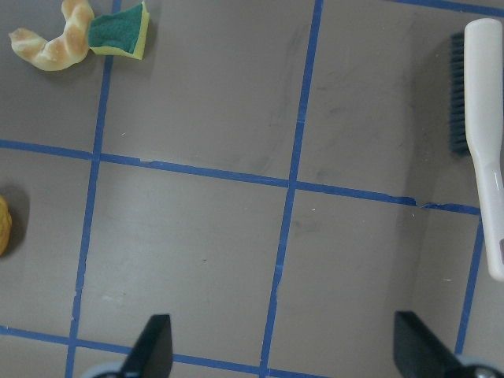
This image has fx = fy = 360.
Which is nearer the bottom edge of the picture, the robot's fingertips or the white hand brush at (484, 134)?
The robot's fingertips.
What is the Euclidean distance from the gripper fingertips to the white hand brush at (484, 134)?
~34.7 cm.
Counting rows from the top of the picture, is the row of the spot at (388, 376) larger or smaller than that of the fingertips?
Larger.
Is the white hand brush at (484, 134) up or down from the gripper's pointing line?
Up.
